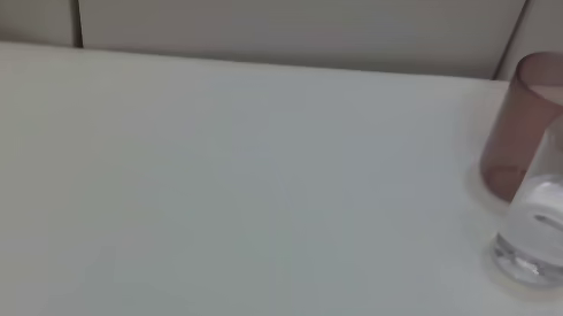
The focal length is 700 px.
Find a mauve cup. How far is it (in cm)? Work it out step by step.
Position in the image: (533, 100)
Edge pixels: (497, 195), (554, 53)
Span in the image = sqrt((554 - 497)^2 + (195 - 53)^2) = 153 px
Physical span ≈ 11.4 cm
Distance from the camera = focal length * physical span / span in the image = 700 * 11.4 / 153 = 52.2 cm
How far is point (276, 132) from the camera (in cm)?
60.2
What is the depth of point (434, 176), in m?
0.57
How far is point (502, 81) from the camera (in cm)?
68.3
